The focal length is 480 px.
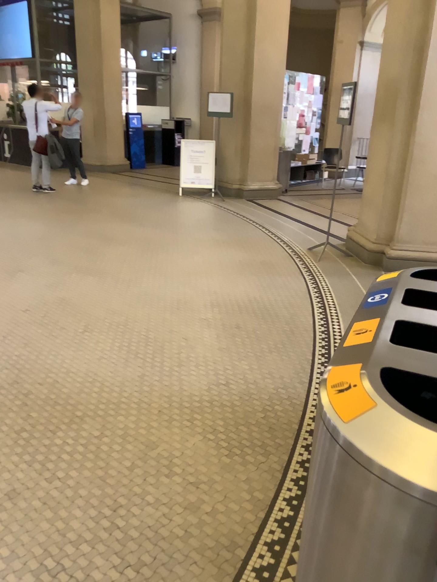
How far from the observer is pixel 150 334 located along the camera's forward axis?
3.41 m

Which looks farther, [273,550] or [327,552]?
[273,550]

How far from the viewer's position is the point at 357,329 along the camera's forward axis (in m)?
1.16

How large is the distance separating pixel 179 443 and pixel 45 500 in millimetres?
640

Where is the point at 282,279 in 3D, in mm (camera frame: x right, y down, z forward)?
(595, -92, 4562)

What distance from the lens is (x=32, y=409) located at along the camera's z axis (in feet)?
8.23

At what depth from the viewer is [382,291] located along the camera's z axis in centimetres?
146

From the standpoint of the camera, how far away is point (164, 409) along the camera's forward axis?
2.57 m

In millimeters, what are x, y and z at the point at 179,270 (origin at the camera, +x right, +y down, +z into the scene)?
(-390, -185, 4734)

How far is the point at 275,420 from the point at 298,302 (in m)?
1.70

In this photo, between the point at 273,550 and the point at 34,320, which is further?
the point at 34,320

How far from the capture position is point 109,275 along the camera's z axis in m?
4.55

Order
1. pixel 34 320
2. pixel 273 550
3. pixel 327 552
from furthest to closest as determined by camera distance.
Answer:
pixel 34 320 → pixel 273 550 → pixel 327 552

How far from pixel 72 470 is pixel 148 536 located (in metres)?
0.50

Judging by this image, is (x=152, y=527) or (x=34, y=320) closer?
(x=152, y=527)

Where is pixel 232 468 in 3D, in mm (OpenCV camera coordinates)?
(57, 804, 2160)

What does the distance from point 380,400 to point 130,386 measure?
6.81 ft

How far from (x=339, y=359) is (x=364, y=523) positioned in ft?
1.17

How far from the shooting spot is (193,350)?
3205 mm

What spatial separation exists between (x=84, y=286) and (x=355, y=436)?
3.73 metres

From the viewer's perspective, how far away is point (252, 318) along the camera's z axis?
3.72 meters

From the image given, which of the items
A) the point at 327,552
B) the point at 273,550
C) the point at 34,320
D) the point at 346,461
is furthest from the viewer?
the point at 34,320

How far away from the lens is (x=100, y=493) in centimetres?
198
